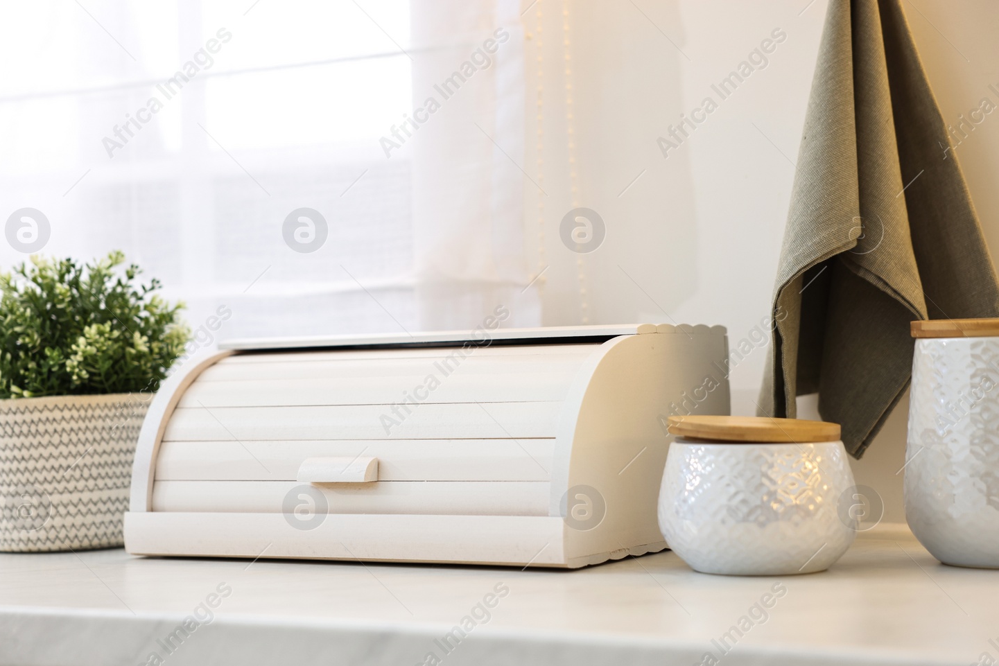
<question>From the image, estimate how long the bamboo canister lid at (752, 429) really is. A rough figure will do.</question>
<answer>11 centimeters</answer>
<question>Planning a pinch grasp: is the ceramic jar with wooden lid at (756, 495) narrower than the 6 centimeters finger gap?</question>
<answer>No</answer>
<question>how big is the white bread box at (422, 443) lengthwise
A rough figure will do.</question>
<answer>43 centimeters</answer>
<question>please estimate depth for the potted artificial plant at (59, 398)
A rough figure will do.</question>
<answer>121 centimeters</answer>
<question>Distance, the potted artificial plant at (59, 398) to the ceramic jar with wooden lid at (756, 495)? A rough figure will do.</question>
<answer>56 centimeters</answer>
